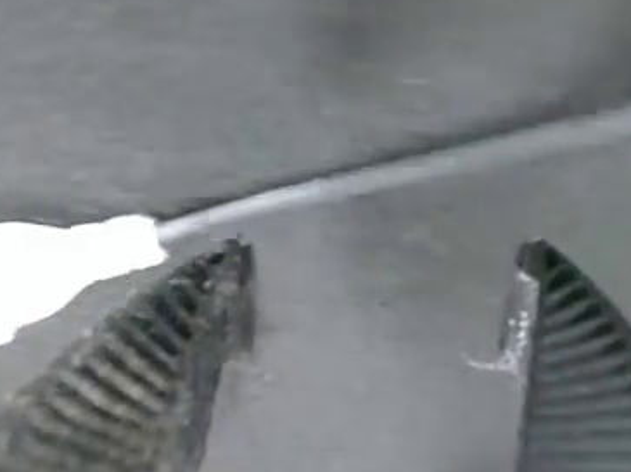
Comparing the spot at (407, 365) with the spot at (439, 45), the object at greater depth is the spot at (407, 365).
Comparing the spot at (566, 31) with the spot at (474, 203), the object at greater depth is the spot at (474, 203).
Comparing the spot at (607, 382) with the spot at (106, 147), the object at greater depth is the spot at (106, 147).
